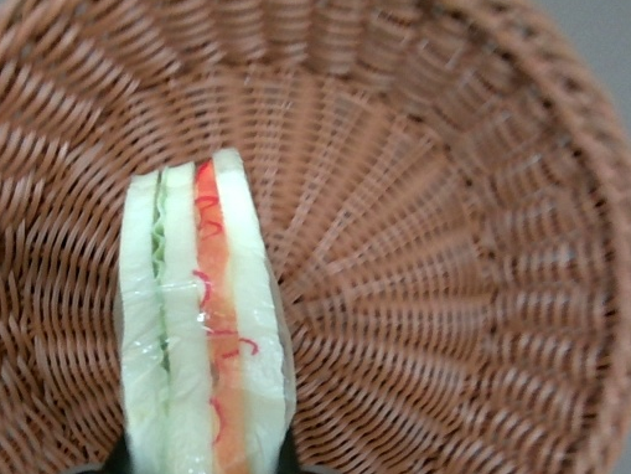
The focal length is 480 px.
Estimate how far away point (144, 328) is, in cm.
14.7
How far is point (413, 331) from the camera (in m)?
0.22
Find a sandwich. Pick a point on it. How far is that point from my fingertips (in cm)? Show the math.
Where the fingertips would meet: at (211, 442), depth ≈ 16.3 cm
Sandwich: at (201, 381), depth ≈ 14.0 cm
Forward = object depth − fingertip depth = 14.0 − 16.3 = -2.3 cm
Right of the fingertips ≈ -0.1 cm
Down from the fingertips ≈ -2.5 cm
Straight-line distance = √(forward² + right² + down²) = √((-2.3)² + (-0.1)² + (-2.5)²) = 3.4 cm
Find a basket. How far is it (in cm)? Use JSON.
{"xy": [443, 294], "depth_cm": 21.7}
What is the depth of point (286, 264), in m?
0.21
